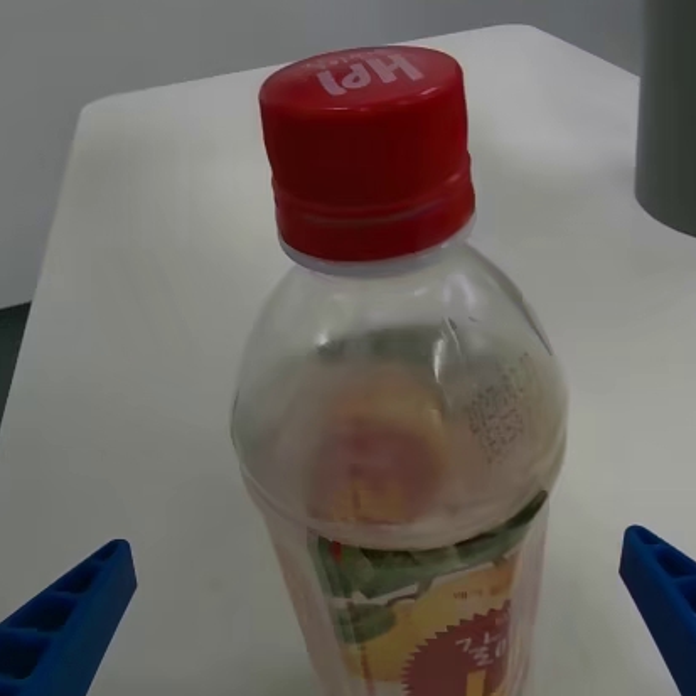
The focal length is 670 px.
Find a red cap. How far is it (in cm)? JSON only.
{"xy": [354, 155], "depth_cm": 8.8}
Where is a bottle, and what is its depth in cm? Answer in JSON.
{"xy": [403, 440], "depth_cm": 10.7}
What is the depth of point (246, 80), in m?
0.845
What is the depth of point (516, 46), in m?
0.845
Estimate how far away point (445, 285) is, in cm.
10.5
